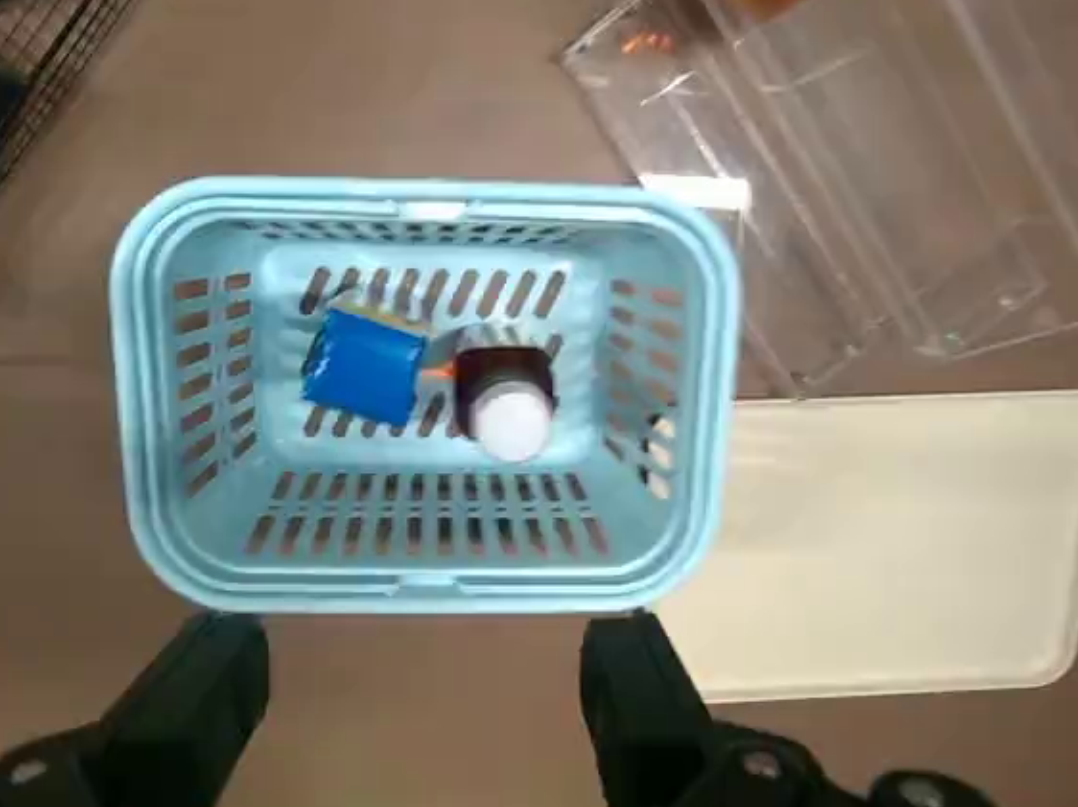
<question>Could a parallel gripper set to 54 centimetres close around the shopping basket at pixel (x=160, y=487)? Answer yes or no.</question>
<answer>yes</answer>
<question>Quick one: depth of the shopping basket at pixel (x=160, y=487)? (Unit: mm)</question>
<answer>398 millimetres</answer>
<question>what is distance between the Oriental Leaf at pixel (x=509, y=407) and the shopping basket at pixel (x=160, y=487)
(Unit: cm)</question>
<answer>19.4 centimetres</answer>
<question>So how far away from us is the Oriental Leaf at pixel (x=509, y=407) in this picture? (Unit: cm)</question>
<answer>36.9 centimetres</answer>
